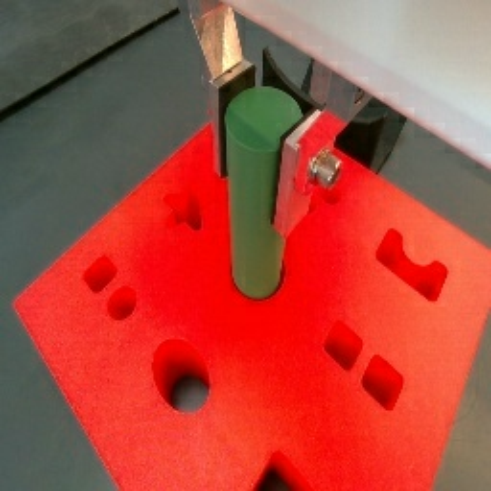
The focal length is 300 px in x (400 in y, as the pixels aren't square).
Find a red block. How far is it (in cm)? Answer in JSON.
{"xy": [353, 374], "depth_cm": 16.2}
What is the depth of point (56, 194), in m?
0.30
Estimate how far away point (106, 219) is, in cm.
21.6
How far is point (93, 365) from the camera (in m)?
0.17
